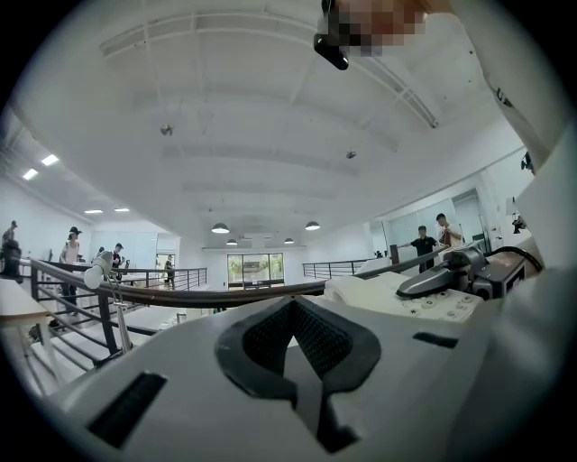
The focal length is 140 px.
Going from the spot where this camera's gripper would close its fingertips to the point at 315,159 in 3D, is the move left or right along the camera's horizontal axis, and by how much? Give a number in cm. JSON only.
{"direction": "right", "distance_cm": 68.7}

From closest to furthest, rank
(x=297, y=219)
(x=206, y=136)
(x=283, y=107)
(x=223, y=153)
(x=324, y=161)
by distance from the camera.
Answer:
(x=283, y=107), (x=206, y=136), (x=223, y=153), (x=324, y=161), (x=297, y=219)

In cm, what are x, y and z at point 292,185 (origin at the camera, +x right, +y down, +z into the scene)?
(11.2, -151.1, 442.9)

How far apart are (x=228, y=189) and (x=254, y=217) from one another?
2035mm

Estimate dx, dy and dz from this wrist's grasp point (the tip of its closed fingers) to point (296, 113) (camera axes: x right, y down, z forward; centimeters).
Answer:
(12.3, -226.7, 199.0)

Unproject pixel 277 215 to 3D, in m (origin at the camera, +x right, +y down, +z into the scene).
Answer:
(-0.537, -0.684, 6.045)

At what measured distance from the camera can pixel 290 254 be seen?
7396 millimetres

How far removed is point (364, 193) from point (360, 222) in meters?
1.011

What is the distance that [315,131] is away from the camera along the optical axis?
8.274 feet

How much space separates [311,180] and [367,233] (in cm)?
264.8

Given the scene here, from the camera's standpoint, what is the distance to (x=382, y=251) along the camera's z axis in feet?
15.776

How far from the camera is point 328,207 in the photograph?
594.1 cm

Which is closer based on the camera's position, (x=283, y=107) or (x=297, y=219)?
(x=283, y=107)

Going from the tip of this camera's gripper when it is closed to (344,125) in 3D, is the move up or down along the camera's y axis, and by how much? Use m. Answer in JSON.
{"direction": "up", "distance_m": 2.271}

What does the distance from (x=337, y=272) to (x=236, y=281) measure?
203.64 inches

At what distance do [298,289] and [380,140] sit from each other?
3.820 m

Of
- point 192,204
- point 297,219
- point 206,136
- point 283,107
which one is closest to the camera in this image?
point 283,107

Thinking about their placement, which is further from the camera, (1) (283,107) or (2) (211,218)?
(2) (211,218)

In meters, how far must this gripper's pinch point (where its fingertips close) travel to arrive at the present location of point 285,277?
7.441

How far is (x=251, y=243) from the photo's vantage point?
683.7 centimetres

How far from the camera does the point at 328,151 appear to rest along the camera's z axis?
3100 mm

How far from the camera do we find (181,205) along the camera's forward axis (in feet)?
13.820

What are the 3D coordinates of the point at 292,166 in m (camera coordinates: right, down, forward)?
(0.093, -1.792, 3.599)

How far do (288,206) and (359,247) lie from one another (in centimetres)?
324.0

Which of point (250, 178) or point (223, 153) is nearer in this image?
point (223, 153)

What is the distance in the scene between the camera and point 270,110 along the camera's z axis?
2010 millimetres

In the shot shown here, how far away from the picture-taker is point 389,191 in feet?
10.660
